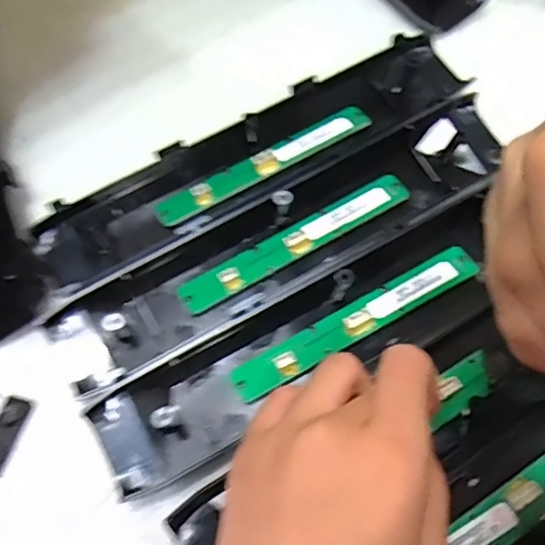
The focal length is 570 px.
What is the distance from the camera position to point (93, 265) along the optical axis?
12.60 inches

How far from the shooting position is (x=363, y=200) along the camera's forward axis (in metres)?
0.324

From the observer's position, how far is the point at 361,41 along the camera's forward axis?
14.68 inches

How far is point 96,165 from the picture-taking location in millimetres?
341

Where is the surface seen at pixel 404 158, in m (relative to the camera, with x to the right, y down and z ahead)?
(0.078, -0.067, 0.335)

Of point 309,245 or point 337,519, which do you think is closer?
point 337,519

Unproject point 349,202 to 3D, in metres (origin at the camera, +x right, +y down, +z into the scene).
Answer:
(0.044, -0.039, 0.324)

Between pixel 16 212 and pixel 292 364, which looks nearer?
pixel 292 364

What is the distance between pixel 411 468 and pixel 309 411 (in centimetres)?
4.6

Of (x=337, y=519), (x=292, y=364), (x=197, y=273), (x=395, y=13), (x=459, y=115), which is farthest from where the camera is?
(x=395, y=13)

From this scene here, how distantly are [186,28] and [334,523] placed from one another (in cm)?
36.9

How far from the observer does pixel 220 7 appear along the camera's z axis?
0.435m

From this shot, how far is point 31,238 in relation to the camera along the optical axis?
1.040ft

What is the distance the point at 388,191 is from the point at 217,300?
0.116m

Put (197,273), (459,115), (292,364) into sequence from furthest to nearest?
(459,115) → (197,273) → (292,364)

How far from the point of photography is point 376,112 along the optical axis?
1.184 ft

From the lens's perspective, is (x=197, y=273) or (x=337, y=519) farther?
(x=197, y=273)

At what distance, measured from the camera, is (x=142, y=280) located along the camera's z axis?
30.0 cm

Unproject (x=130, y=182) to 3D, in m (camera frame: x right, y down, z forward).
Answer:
(-0.082, -0.052, 0.332)

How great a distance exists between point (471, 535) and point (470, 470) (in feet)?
0.095

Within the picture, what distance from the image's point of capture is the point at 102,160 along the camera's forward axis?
0.343 meters

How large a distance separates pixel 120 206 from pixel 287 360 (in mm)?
135

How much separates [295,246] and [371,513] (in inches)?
6.33
